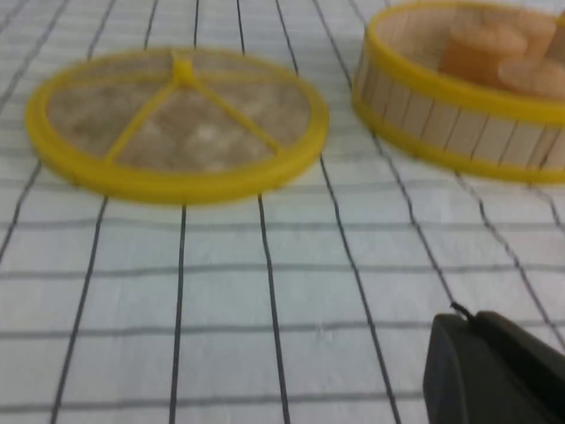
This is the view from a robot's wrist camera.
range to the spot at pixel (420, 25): 48.4 cm
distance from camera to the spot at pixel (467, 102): 35.5 cm
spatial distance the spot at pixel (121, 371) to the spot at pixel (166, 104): 19.1 cm
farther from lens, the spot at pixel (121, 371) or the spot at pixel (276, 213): the spot at pixel (276, 213)
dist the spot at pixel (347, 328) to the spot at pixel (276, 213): 9.2 cm
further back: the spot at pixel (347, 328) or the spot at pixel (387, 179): the spot at pixel (387, 179)
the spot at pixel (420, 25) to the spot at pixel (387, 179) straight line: 19.0 cm
